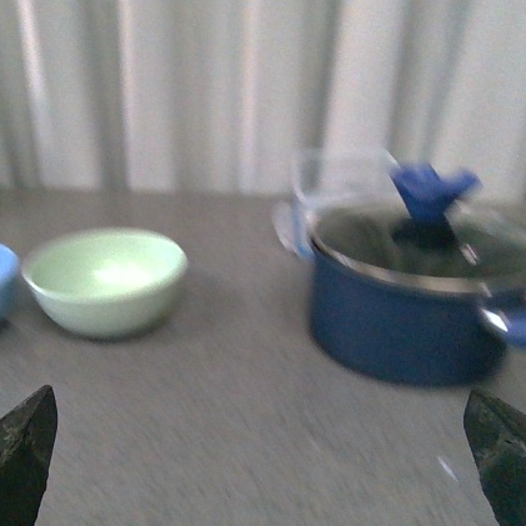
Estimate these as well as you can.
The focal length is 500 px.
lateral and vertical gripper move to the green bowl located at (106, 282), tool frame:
left by 0.11 metres, then down by 0.17 metres
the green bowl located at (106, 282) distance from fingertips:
0.40 metres
